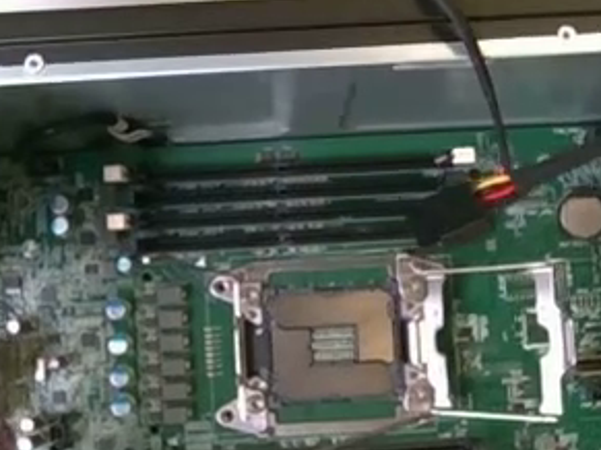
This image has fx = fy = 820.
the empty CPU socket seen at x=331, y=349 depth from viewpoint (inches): 13.9
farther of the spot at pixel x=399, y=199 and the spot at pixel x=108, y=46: spot at pixel x=399, y=199
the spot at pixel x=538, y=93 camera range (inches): 11.1
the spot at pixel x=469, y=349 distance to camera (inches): 14.1
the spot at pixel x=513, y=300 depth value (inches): 14.1
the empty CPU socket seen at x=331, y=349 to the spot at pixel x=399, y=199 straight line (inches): 2.9
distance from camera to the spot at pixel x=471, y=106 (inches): 12.5
